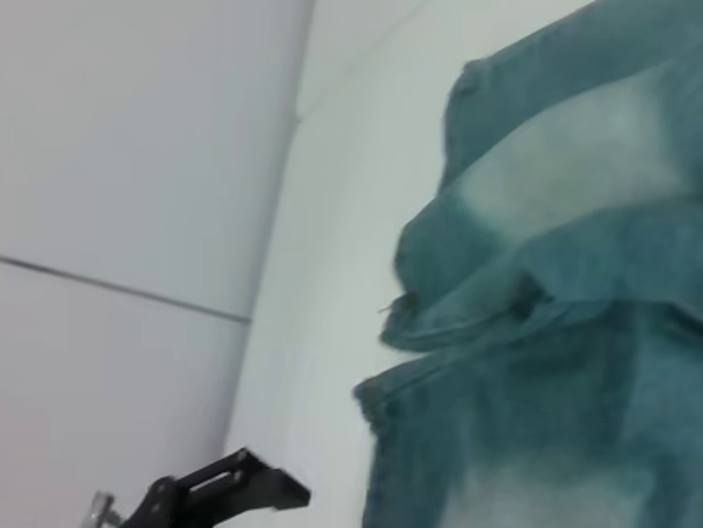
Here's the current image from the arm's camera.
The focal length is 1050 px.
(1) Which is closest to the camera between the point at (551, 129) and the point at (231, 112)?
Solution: The point at (551, 129).
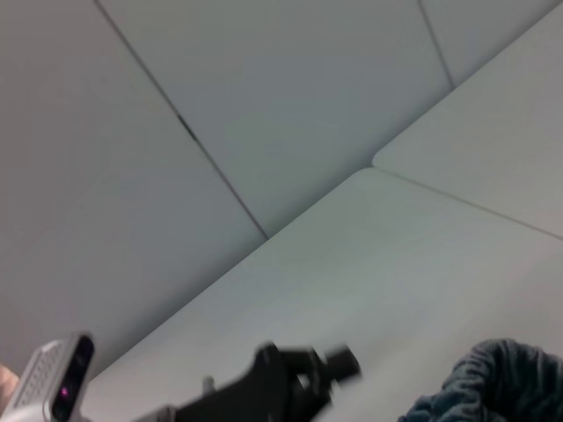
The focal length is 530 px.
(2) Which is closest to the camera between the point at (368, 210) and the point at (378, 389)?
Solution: The point at (378, 389).
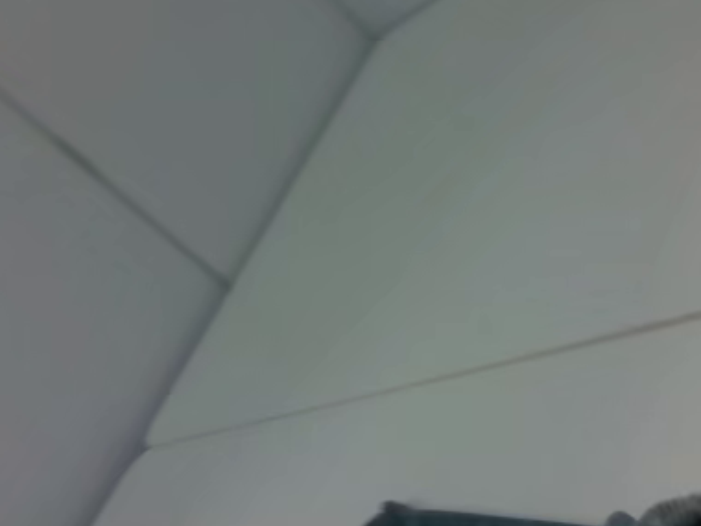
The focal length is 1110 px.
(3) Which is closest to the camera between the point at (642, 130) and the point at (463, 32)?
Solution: The point at (642, 130).
